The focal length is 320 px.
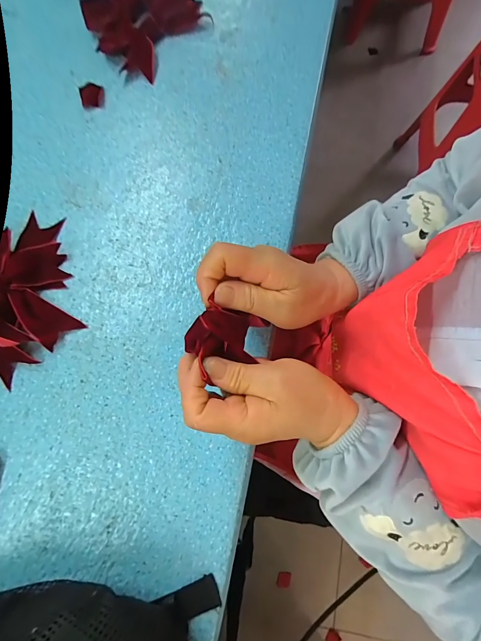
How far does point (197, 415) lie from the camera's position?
0.699 ft

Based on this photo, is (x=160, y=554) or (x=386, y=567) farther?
(x=160, y=554)

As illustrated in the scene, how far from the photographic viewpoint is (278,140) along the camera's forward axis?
371 millimetres

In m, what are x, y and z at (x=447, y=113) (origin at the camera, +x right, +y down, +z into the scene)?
(0.660, -0.659, 1.004)

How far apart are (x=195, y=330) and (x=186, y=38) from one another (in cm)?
40.2

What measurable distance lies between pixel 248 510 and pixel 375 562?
0.905 feet

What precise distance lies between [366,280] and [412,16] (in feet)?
5.69

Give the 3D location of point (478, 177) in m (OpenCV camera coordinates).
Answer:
(0.189, -0.114, 0.250)

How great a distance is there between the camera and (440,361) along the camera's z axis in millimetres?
208

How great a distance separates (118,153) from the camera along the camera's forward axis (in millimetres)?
378

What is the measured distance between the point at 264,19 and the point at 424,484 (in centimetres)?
55.1

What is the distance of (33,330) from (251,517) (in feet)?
1.29

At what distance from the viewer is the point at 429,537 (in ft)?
0.73

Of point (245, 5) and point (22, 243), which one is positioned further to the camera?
point (245, 5)

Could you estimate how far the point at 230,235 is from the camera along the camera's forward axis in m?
0.35

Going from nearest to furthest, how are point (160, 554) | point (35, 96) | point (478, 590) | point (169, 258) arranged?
point (478, 590) → point (160, 554) → point (169, 258) → point (35, 96)

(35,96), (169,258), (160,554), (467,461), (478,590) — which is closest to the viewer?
(467,461)

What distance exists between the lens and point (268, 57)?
0.40 metres

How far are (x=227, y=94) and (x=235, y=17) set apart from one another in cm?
12.5

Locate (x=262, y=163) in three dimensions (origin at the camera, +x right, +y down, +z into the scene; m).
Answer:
(0.025, -0.179, 0.368)

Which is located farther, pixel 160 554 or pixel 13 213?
pixel 13 213

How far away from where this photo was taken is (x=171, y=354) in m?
0.33

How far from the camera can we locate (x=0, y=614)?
9.40 inches
